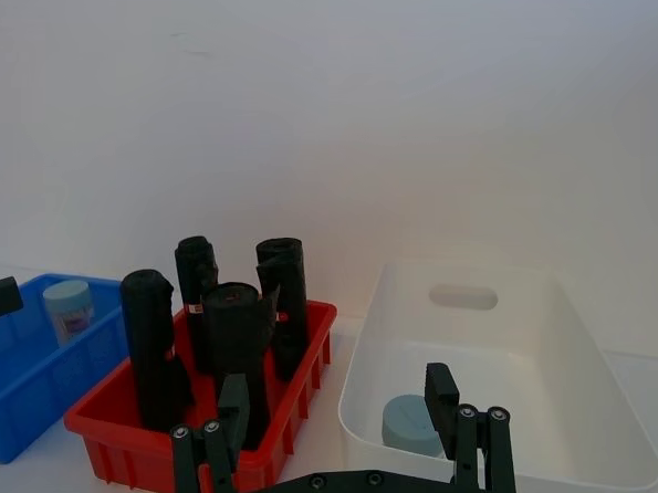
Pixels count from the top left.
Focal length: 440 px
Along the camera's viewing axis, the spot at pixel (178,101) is 573mm out.
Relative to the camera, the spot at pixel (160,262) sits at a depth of 684mm.
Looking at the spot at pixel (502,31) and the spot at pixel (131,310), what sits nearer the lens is the spot at pixel (131,310).
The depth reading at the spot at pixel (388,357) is 519mm.
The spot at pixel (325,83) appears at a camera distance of 515mm.
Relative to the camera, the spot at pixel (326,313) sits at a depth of 506mm.
